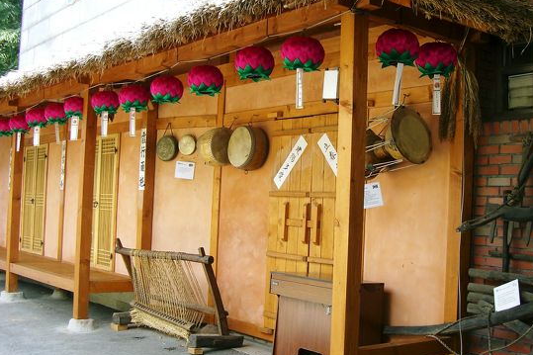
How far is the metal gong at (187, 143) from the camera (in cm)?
790.7
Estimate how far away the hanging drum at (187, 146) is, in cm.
790.7
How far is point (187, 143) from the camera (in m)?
7.877
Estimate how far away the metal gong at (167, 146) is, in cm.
785.0
